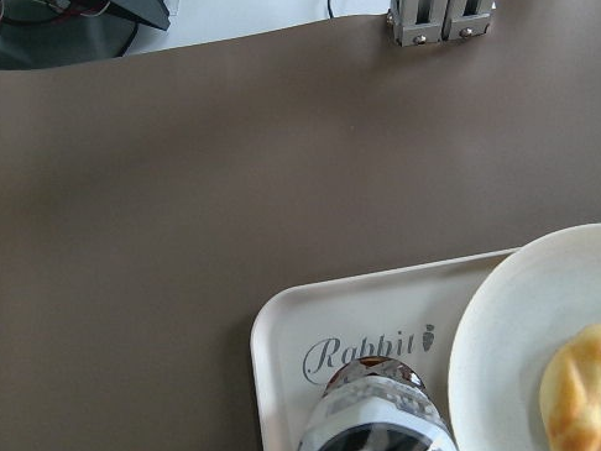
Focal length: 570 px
measured depth of the tray at pixel 289,347 (millimetres)	373
the spot at 118,375 camera range (millimetres)	386
the spot at 538,387 distance from lens (millimetres)	344
the spot at 292,356 vs the spot at 594,431 farther	spot at 292,356
point-to-point distance the spot at 538,387–the tray at pixel 289,347 (millimetres)	156
